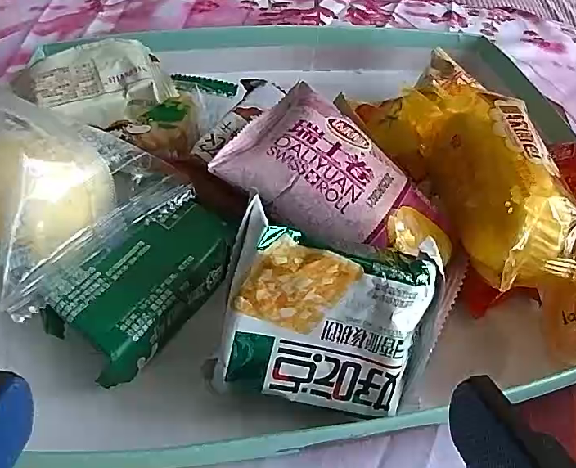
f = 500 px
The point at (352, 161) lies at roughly 0.178 m from the camera.
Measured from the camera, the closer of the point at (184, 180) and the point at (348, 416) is the point at (348, 416).
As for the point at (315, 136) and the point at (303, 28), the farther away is the point at (303, 28).
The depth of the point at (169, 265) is 0.171 m.
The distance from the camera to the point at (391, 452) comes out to 0.161 m.
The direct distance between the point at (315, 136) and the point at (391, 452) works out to 0.115 m.
